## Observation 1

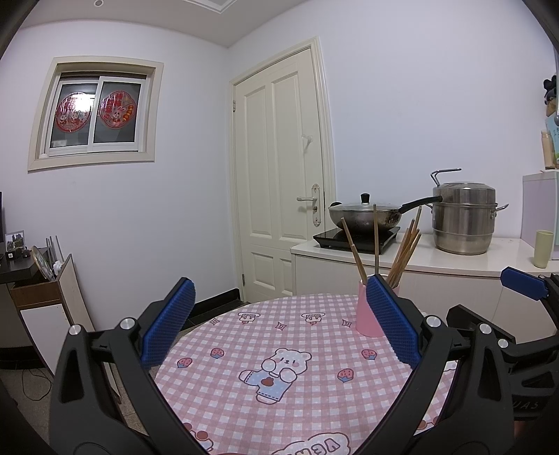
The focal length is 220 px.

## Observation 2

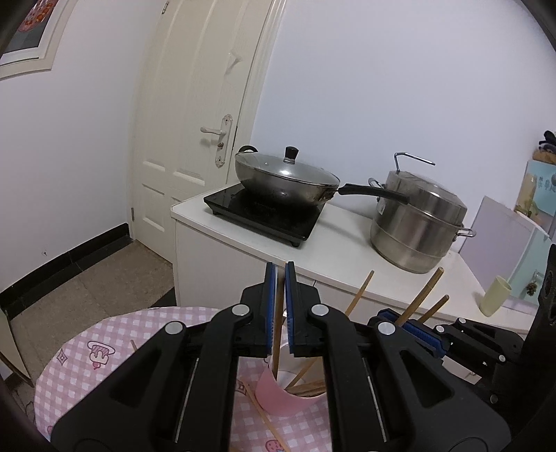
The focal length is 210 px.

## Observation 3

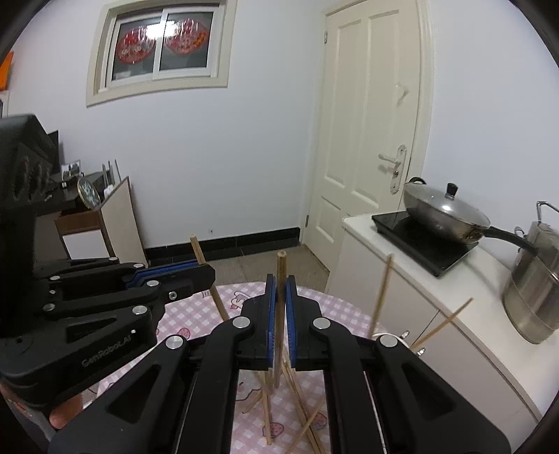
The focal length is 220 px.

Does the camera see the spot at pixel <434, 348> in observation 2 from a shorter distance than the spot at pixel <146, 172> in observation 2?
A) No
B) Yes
B)

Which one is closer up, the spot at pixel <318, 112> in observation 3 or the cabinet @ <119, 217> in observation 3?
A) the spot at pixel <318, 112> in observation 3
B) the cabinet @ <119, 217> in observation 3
B)

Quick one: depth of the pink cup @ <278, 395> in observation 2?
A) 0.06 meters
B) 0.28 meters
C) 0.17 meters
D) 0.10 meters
C)

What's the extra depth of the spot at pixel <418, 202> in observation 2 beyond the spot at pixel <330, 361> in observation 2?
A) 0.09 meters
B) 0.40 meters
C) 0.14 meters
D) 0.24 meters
B)

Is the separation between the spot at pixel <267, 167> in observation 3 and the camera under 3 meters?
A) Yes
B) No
A)

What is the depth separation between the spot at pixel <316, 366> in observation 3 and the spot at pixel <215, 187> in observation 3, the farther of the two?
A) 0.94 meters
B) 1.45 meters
B)

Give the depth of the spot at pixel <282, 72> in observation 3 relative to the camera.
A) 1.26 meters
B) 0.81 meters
A)

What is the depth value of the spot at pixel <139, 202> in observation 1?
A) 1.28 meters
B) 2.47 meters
A)

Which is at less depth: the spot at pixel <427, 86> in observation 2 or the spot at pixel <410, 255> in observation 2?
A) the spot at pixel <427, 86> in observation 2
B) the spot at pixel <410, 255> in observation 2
B)

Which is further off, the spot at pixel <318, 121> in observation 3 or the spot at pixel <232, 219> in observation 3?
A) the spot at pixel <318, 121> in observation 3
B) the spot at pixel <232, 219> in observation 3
B)

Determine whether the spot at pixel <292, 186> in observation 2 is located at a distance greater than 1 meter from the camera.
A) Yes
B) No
B)

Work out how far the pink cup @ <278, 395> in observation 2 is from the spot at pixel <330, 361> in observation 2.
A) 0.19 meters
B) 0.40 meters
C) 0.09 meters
A)

